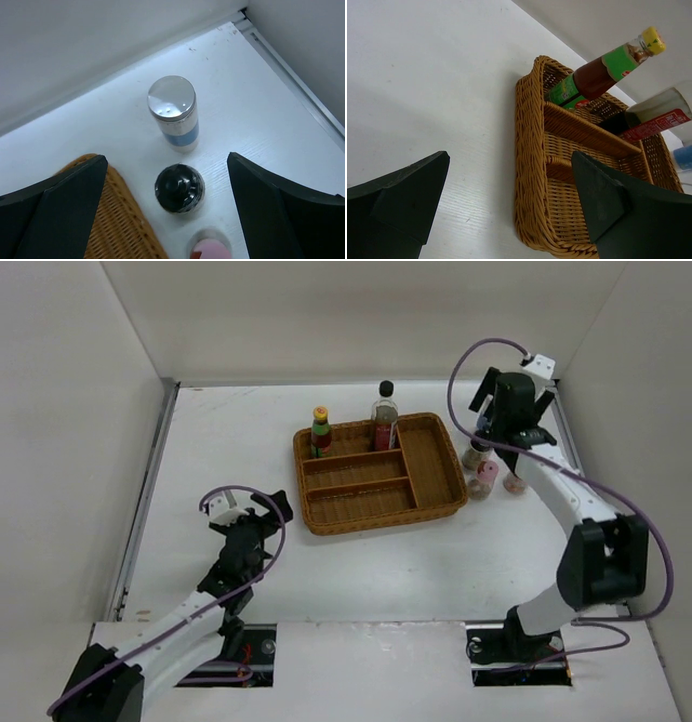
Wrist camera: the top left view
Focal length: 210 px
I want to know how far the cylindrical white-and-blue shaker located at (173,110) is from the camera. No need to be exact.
10 inches
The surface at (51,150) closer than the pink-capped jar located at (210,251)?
nope
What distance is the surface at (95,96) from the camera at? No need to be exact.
18 inches
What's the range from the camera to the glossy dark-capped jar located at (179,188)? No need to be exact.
10 inches
